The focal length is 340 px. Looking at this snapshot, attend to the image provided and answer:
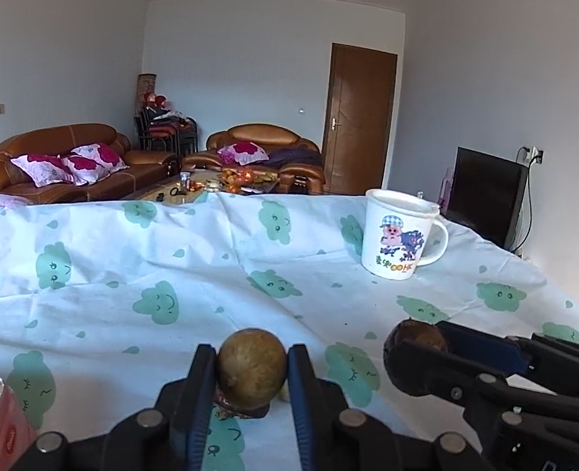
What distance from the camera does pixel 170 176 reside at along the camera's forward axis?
3319 millimetres

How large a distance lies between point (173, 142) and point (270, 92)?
1409 mm

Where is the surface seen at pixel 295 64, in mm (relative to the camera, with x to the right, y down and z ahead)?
(130, -2249, 4004)

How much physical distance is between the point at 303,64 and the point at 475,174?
306.1 cm

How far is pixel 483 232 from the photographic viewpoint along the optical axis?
1.60 metres

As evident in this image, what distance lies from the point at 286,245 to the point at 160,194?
160.2cm

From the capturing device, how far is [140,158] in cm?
323.0

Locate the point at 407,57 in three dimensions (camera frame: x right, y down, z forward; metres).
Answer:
(1.567, -2.320, 3.722)

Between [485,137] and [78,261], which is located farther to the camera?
[485,137]

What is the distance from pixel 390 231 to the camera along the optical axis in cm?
39.2

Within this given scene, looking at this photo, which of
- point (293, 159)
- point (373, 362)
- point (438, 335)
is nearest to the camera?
point (438, 335)

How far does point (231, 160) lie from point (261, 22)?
210.9 cm

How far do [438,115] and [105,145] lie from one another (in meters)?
3.32

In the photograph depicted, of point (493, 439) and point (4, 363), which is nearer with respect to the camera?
point (493, 439)

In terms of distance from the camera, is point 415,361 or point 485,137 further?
point 485,137

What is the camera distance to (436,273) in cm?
42.6

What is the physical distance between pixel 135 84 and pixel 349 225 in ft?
15.10

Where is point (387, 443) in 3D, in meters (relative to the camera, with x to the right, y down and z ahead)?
(0.025, 0.048, 0.065)

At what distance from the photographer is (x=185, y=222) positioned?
384mm

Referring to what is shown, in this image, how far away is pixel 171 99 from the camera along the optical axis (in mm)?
4177

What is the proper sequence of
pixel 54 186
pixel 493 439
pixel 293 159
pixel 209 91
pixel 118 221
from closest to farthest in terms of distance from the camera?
1. pixel 493 439
2. pixel 118 221
3. pixel 54 186
4. pixel 293 159
5. pixel 209 91

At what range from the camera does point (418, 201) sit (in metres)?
0.44

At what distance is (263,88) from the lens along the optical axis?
13.481ft
